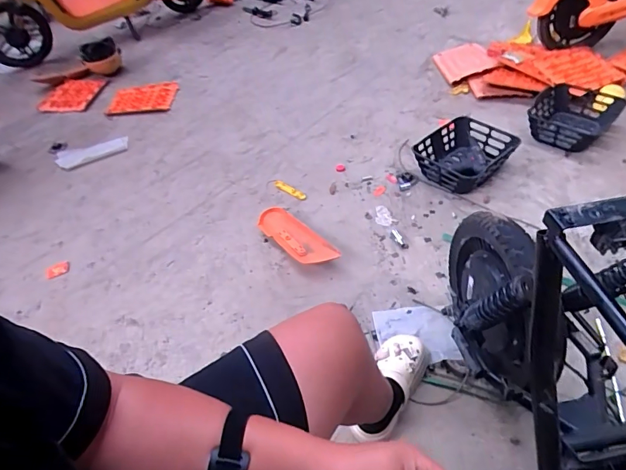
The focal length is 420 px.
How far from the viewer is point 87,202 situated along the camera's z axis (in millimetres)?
1700

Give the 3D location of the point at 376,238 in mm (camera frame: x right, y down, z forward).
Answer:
(216, 11, 1422)

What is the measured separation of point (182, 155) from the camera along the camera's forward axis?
1.788m

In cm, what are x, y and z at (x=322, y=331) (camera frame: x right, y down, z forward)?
(1.2, 12.5, 54.5)

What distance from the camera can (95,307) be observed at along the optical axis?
4.336ft

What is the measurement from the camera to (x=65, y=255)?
1.458 m

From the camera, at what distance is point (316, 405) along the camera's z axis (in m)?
0.508

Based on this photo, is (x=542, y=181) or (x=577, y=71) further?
(x=577, y=71)

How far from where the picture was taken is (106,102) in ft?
7.233

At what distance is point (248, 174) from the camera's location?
5.540ft

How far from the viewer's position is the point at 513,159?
1678 millimetres

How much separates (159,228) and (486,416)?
119.2cm

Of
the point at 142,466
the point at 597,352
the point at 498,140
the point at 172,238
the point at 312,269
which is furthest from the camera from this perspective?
the point at 498,140

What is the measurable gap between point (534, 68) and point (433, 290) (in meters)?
1.406

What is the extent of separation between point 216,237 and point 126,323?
40.0 centimetres

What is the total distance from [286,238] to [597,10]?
2079mm

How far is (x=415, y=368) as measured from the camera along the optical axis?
1.019 m

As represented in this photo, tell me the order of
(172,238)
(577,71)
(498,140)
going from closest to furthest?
(172,238), (498,140), (577,71)

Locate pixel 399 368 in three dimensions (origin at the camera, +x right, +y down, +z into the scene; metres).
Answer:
(0.208, 0.320, 1.002)

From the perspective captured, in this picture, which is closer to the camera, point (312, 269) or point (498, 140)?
point (312, 269)

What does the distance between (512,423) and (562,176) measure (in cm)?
101.0

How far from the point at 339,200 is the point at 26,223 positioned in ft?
4.000

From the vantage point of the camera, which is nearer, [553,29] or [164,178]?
[164,178]
